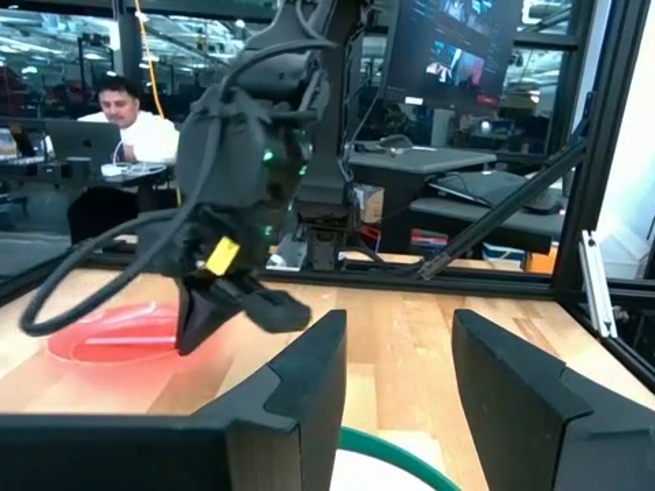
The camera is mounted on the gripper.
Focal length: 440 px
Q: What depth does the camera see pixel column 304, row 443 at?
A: approx. 61 mm
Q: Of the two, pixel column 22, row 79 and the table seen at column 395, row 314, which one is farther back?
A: pixel column 22, row 79
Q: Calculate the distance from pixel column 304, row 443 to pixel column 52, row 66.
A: approx. 3954 mm
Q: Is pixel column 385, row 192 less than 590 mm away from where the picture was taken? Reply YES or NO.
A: NO
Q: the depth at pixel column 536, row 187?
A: approx. 633 mm
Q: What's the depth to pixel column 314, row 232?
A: approx. 642 mm
